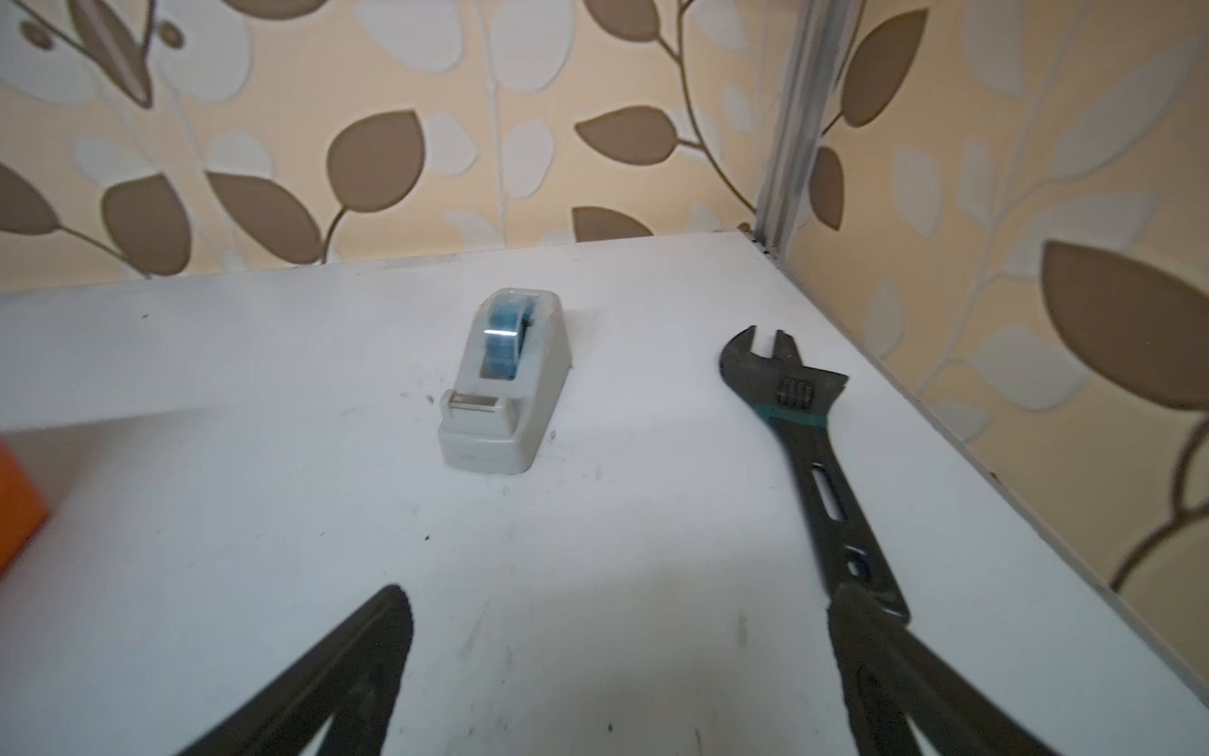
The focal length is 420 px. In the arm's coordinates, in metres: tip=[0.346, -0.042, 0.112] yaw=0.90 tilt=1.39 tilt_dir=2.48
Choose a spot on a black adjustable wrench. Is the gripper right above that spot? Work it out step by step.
Black adjustable wrench: at (791, 392)
Spot straight below the gripper: (618, 752)
Gap right in the image ~ 0.112 m
Gap up in the image ~ 0.167 m
Image right, in the arm's axes = (cos(yaw), sin(yaw)) = (cos(0.90), sin(0.90)) = (0.622, 0.783)
Image up, in the arm's axes = (-sin(yaw), cos(yaw)) = (-0.783, 0.622)
Move = gap right * image right + gap up * image up = 0.112 * (0.622, 0.783) + 0.167 * (-0.783, 0.622) = (-0.061, 0.192) m
Target = tip + move = (0.346, -0.042) + (-0.061, 0.192) = (0.285, 0.150) m
Length of the move = sqrt((-0.061)**2 + 0.192**2) = 0.201 m
Lined up (within 0.02 m)? 0.201 >= 0.02, so no
